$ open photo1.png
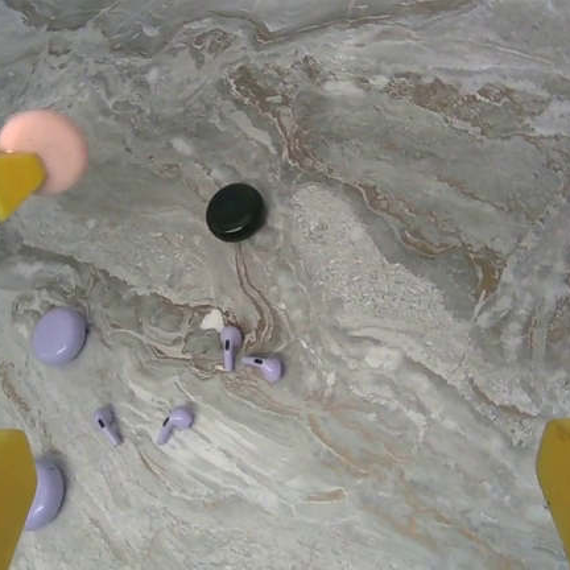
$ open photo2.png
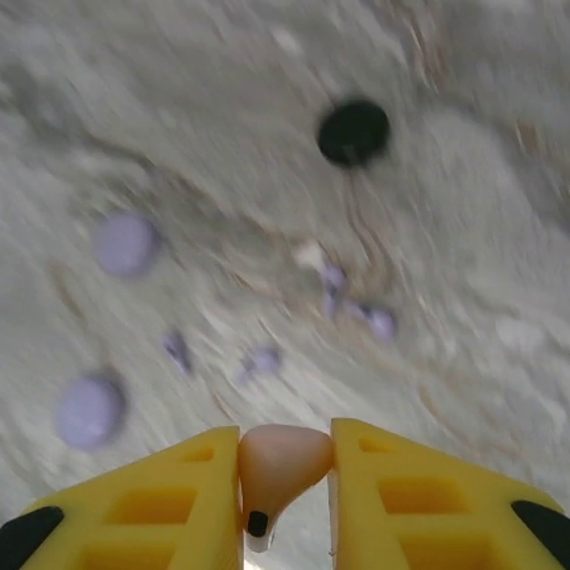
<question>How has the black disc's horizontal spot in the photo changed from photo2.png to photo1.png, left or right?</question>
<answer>Left</answer>
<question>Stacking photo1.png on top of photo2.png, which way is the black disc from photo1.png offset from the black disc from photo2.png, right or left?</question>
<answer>Left</answer>
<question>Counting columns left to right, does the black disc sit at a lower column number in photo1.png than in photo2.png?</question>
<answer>Yes</answer>
